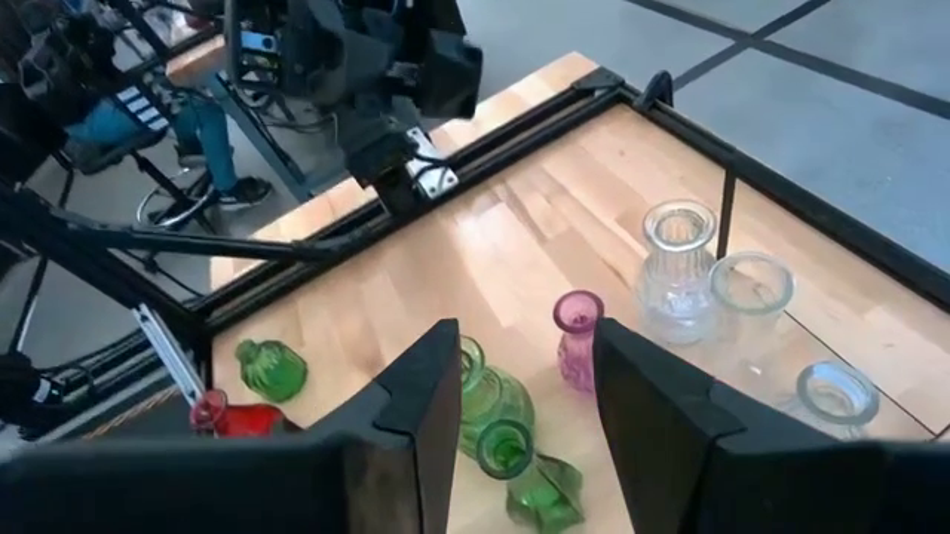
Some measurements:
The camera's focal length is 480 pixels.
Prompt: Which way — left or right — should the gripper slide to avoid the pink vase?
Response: left

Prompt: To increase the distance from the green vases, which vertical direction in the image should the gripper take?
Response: up

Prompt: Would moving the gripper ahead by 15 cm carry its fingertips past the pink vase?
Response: nope

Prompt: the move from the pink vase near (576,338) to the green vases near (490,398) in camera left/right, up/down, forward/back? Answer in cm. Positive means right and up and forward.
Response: (-6.8, -3.8, -2.9)

